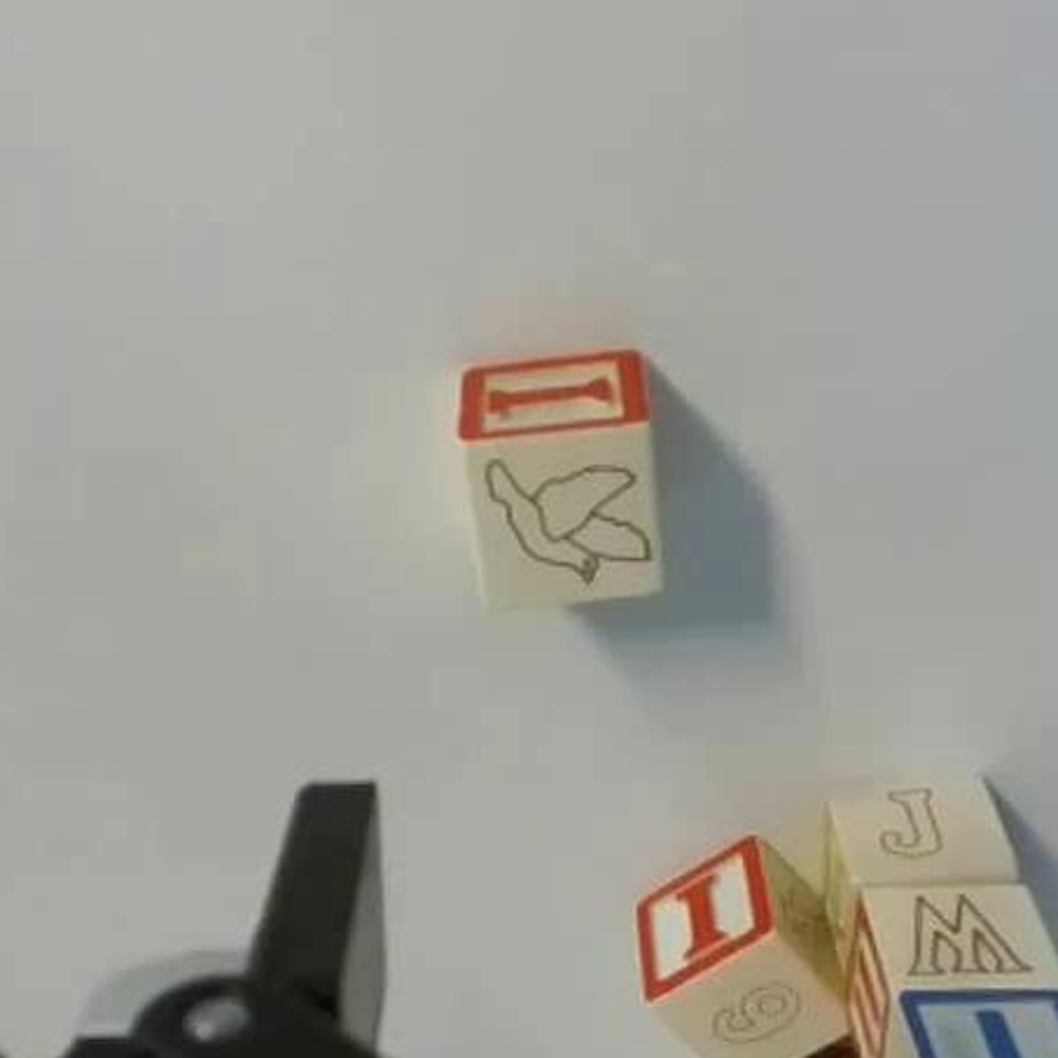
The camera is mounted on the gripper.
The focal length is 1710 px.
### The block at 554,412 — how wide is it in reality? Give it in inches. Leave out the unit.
1.1

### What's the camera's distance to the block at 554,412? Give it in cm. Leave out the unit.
26.1

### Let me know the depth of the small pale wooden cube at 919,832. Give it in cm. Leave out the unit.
31.2

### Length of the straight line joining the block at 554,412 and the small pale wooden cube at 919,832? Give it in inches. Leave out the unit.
4.3

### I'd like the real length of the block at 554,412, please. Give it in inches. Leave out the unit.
1.6

